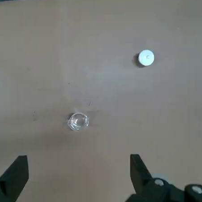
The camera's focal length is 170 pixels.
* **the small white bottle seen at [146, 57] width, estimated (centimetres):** 5.4
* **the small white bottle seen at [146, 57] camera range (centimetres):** 57.2
